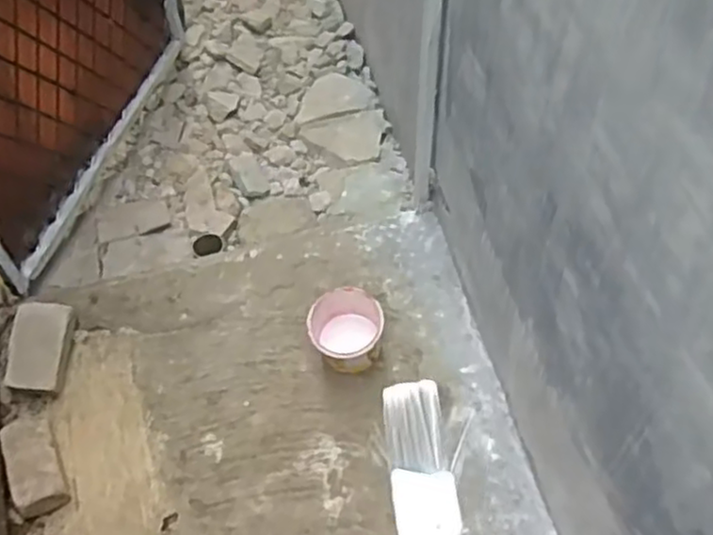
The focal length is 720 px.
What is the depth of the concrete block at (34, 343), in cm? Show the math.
Opposite edges: (46, 302), (31, 391)
Actual size: about 20.8 cm
Size in pixels = sqrt((46 - 31)^2 + (391 - 302)^2) = 90 px
Distance = focal length * actual size / size in pixels = 720 * 20.8 / 90 = 166.4 cm
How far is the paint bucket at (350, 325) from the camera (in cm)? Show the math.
Opposite edges: (345, 286), (345, 373)
Actual size: about 19.9 cm
Size in pixels = 373 - 286 = 87 px
Distance = focal length * actual size / size in pixels = 720 * 19.9 / 87 = 164.7 cm
